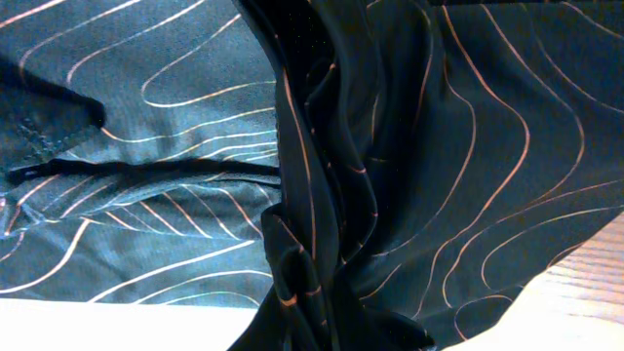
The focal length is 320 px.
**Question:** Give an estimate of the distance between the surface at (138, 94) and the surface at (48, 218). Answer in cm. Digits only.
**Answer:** 6.9

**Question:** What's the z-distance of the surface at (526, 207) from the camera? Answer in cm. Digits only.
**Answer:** 11.4

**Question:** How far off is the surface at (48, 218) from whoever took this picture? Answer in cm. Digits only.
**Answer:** 12.7

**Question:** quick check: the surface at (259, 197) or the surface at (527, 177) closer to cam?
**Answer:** surface at (527, 177)

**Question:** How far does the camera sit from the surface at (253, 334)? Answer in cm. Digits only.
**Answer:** 5.9

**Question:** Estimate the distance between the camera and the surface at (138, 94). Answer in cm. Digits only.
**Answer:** 10.6

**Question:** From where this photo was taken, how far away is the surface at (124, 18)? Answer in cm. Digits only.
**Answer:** 9.7

